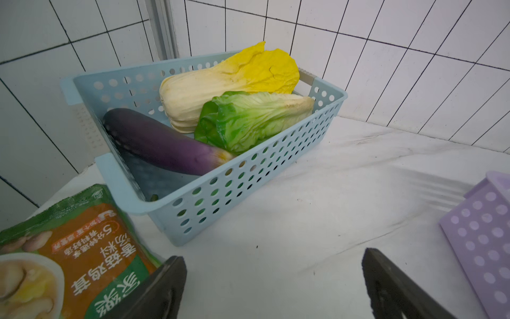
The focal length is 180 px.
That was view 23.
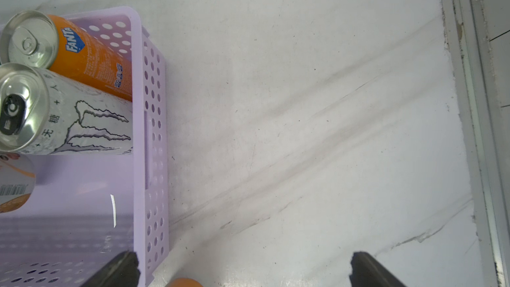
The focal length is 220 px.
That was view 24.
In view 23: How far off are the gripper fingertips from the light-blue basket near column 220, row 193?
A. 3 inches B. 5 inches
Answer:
A
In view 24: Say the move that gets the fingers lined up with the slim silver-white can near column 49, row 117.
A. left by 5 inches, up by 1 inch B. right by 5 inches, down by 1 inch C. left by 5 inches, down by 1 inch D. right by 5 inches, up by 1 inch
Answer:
A
